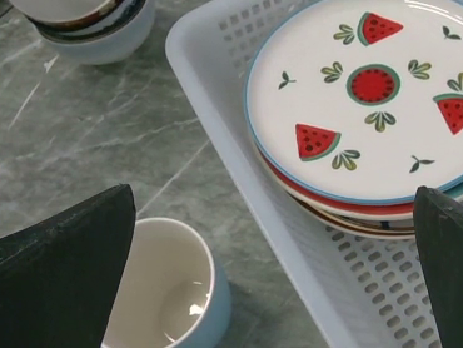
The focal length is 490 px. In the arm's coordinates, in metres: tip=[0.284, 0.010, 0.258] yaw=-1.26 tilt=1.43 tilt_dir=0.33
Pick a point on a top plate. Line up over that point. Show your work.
Top plate: pixel (383, 93)
Spot straight below the gripper: (308, 309)
Error right in the picture ≈ 0.057 m
Error up in the picture ≈ 0.168 m
Picture right, in the arm's axes = (cos(yaw), sin(yaw)) = (cos(-1.26), sin(-1.26)) = (0.306, -0.952)
Picture up, in the arm's axes = (-sin(yaw), cos(yaw)) = (0.952, 0.306)
Move = error right · picture right + error up · picture up = 0.057 · (0.306, -0.952) + 0.168 · (0.952, 0.306) = (0.177, -0.003) m
Target = tip + move = (0.284, 0.010) + (0.177, -0.003) = (0.461, 0.007) m
Distance to move = √(0.177² + (-0.003)²) = 0.177 m
Lined up already (within 0.02 m)? 0.177 ≥ 0.02, so no
